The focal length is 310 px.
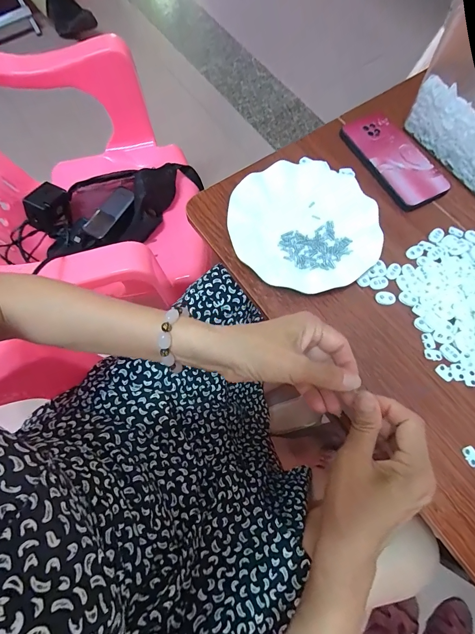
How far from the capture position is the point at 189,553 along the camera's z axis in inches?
13.74

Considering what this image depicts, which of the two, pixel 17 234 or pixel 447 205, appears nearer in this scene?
pixel 447 205

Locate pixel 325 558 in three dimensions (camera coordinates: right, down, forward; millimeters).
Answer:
(65, 179, 231)

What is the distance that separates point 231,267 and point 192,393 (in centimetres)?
20.9

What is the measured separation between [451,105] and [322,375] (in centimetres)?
42.1

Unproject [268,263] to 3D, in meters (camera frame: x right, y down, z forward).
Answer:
(0.037, -0.065, 0.375)

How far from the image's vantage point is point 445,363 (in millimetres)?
352

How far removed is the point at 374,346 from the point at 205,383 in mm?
262

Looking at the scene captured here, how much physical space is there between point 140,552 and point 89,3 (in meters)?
2.33

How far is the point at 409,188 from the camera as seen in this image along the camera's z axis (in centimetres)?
42.4

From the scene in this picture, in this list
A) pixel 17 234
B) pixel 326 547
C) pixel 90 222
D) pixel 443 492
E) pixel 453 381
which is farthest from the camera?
pixel 90 222

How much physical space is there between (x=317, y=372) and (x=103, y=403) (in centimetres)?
31.7

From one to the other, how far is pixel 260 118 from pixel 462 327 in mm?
1188

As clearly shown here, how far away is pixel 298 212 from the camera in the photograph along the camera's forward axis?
414 mm

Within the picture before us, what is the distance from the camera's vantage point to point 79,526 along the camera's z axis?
230 millimetres

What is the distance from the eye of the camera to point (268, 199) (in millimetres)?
413

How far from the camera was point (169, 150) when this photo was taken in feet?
2.43

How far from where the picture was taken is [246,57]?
4.331ft

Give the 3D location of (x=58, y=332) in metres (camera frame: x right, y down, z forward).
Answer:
(-0.162, 0.014, 0.282)

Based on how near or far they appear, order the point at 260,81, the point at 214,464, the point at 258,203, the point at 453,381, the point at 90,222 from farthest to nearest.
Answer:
the point at 260,81, the point at 90,222, the point at 214,464, the point at 258,203, the point at 453,381

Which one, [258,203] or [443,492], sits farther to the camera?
[258,203]

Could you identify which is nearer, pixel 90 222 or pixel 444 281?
pixel 444 281

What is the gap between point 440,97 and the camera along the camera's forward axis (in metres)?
0.41
